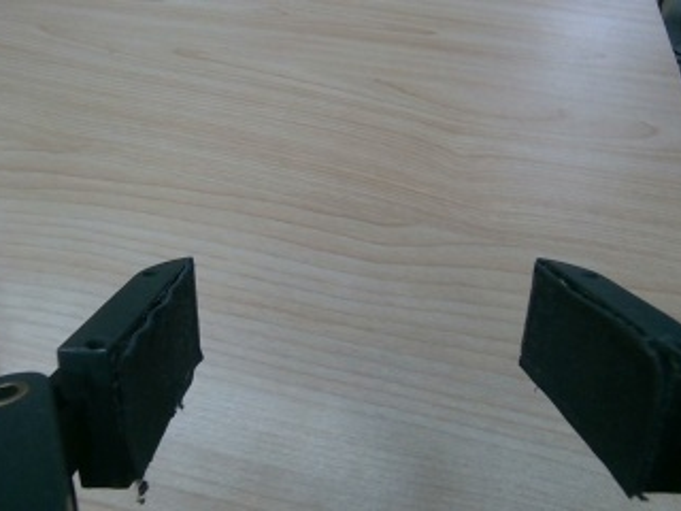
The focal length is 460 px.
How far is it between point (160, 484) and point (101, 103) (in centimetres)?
18.8

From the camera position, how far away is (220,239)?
18.0cm

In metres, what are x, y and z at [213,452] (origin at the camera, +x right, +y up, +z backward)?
(-0.037, -0.058, -0.134)

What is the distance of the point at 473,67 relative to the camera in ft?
0.839

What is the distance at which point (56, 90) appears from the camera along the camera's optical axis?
23.4 cm

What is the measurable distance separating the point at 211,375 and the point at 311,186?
90mm

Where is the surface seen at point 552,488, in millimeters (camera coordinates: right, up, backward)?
(59, -66, -132)

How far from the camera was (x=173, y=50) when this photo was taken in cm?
25.9

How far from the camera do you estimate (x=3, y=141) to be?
210 millimetres

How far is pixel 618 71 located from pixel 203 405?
0.885 ft

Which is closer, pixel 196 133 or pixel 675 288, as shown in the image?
pixel 675 288

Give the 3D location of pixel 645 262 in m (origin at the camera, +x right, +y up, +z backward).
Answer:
(0.116, -0.003, -0.181)

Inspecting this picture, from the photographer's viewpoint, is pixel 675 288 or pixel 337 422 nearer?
pixel 337 422

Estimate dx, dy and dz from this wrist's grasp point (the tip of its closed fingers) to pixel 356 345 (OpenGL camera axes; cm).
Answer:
(0.1, -2.4, -4.3)

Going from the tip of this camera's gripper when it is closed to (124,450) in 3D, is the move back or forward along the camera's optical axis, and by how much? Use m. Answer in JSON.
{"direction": "back", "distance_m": 0.048}

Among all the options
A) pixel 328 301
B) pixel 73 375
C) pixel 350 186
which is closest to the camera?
pixel 73 375

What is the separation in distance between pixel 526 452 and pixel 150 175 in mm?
178

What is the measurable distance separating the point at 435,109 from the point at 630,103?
101mm

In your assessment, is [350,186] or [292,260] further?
[350,186]

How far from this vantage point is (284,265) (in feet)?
0.571

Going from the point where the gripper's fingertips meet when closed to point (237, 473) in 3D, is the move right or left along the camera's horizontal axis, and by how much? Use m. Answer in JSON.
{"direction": "left", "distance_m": 0.033}

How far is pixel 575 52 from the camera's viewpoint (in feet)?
0.879

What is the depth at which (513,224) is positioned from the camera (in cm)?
18.9

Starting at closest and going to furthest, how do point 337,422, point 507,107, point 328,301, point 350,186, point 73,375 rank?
1. point 73,375
2. point 337,422
3. point 328,301
4. point 350,186
5. point 507,107

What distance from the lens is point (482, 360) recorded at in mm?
154

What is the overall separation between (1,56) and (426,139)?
0.241 metres

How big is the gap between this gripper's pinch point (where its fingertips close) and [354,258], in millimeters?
64
